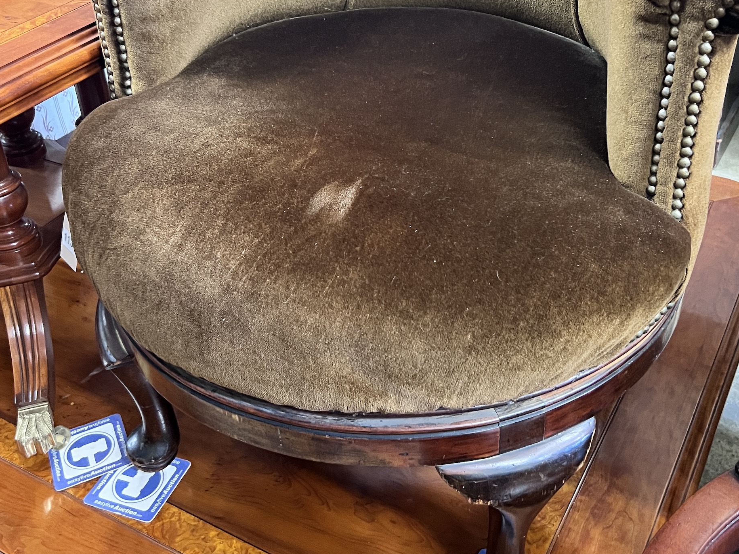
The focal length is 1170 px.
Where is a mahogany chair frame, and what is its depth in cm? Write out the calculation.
Pixel: (444, 442)
Edge pixels: (106, 366), (580, 460)
Size in the image = sqrt((580 - 106)**2 + (460 - 366)**2) = 483 px
Actual size ~ 40.1 cm
Depth = focal length * actual size / size in the image = 1170 * 40.1 / 483 = 97.1 cm
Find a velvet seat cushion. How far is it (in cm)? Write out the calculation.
Pixel: (370, 215)
Edge pixels: (69, 201), (685, 233)
Size in the image = sqrt((685 - 69)**2 + (233 - 201)**2) = 617 px
Actual size ~ 50.6 cm
Depth = focal length * actual size / size in the image = 1170 * 50.6 / 617 = 96.0 cm
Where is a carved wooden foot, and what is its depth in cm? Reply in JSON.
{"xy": [517, 511], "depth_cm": 99.6}
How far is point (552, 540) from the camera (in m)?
1.162
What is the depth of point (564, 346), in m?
0.889
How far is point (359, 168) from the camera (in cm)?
100.7
